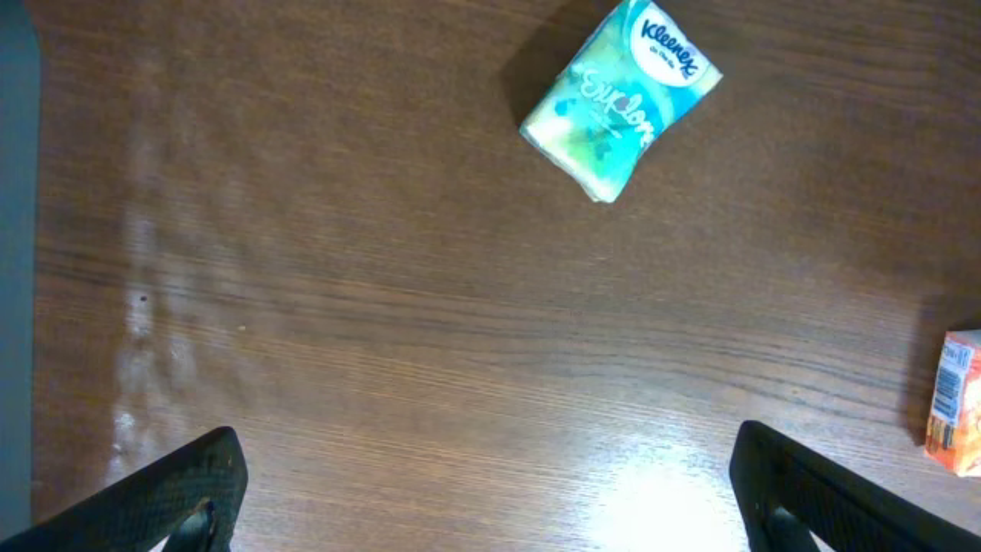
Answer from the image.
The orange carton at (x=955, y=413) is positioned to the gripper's right.
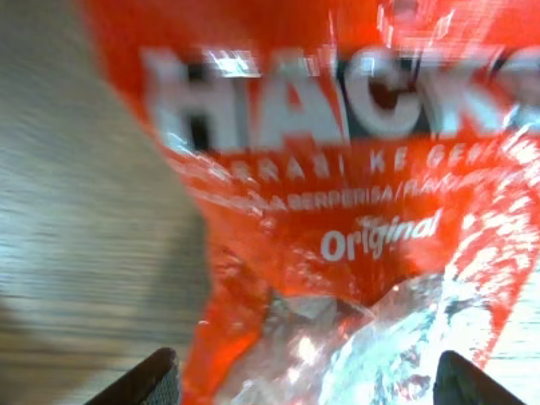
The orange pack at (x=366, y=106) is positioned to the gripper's right.
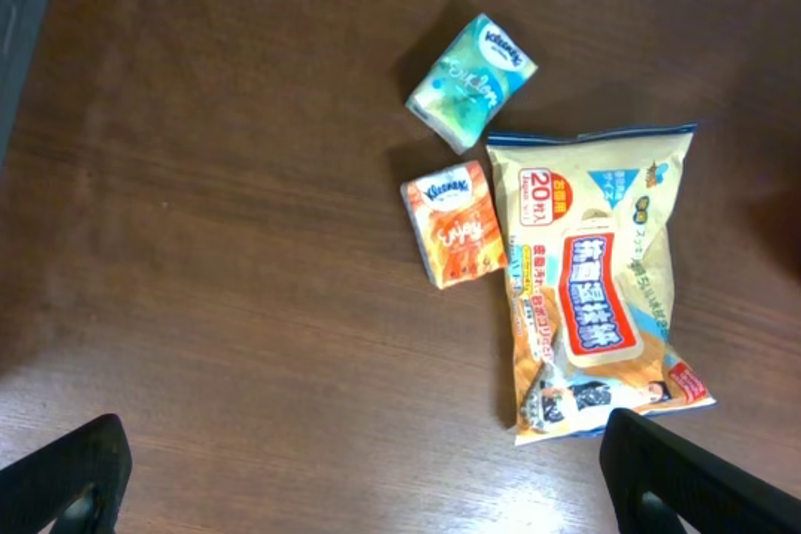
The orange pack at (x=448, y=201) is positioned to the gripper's right.
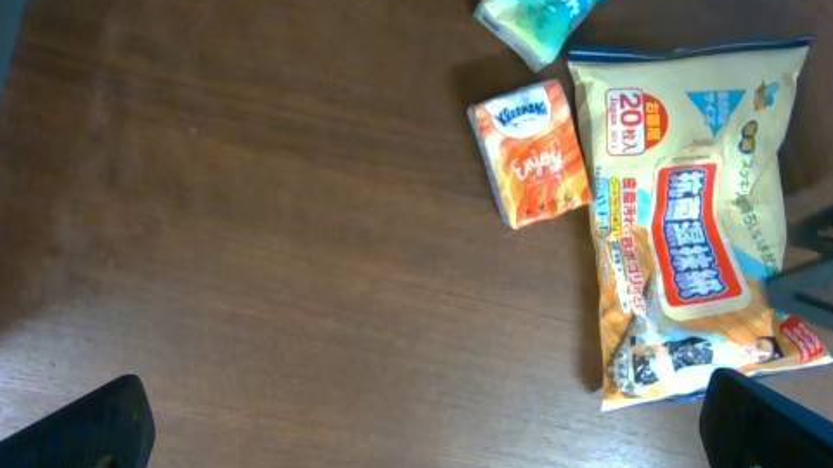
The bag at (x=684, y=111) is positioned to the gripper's right.
